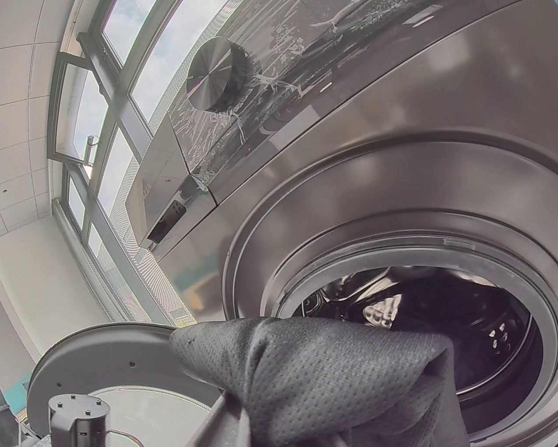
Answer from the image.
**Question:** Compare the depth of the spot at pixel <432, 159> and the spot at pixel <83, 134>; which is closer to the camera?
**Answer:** The spot at pixel <432, 159>.

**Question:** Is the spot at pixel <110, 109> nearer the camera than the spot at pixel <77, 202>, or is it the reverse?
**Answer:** The spot at pixel <110, 109>.

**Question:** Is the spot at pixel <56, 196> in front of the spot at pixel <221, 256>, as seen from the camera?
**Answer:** No.

